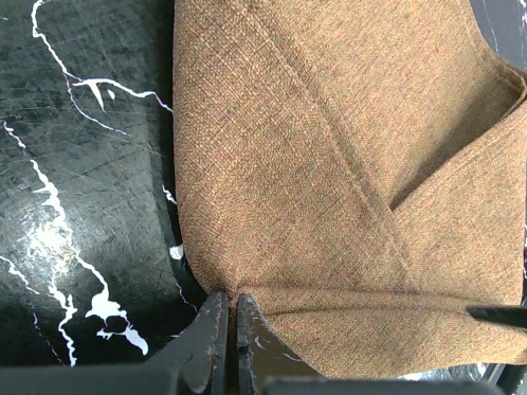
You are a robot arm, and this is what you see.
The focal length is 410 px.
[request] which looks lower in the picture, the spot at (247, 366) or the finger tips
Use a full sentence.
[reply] In the picture, the spot at (247, 366) appears lower than the finger tips.
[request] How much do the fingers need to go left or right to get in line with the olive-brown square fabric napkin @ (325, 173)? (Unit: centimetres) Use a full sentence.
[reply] I need to move sideways to line up with the olive-brown square fabric napkin @ (325, 173), and the move is 3.6 cm to the right.
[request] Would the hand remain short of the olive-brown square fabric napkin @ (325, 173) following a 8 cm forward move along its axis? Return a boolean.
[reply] False
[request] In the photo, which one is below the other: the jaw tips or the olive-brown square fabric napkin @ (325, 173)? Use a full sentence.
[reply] In the photo, the jaw tips are below the olive-brown square fabric napkin @ (325, 173).
